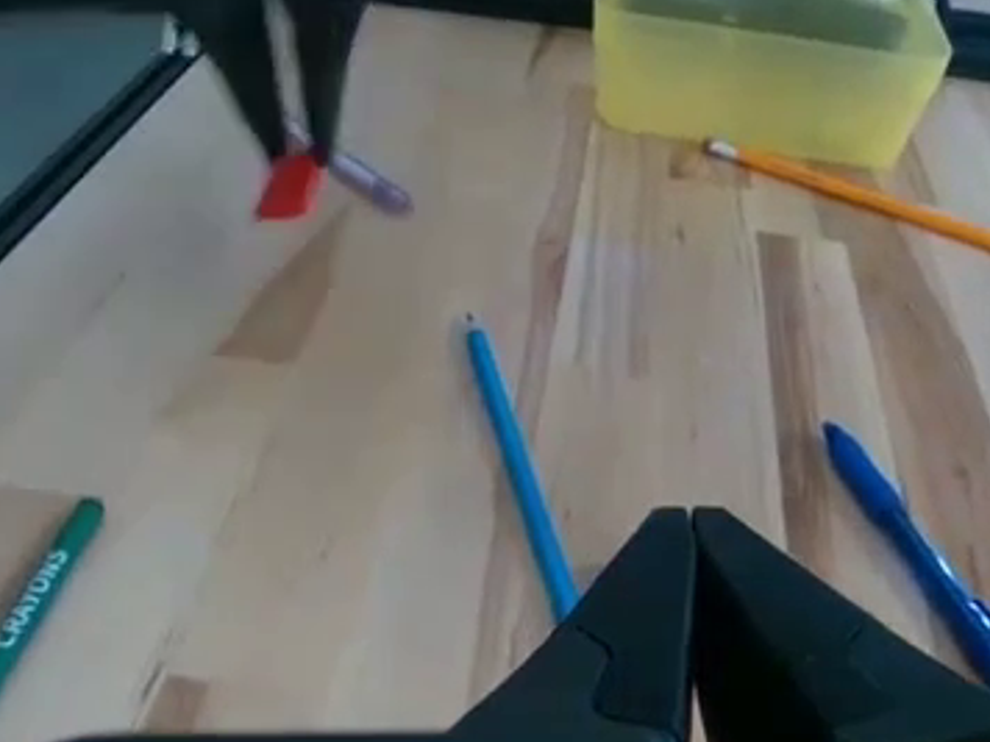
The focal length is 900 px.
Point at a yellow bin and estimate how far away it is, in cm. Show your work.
Position in the image: (777, 54)
Edges: (597, 29), (941, 78)
Size in pixels = √((941 − 597)² + (78 − 29)²) = 347 px
Actual size ≈ 17.6 cm
Distance from the camera = focal length × actual size ÷ size in pixels = 900 × 17.6 ÷ 347 = 45.6 cm
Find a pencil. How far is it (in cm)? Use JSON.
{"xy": [869, 198], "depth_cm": 45.9}
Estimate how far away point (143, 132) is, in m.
0.443
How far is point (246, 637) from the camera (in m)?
0.253
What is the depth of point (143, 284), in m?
0.359
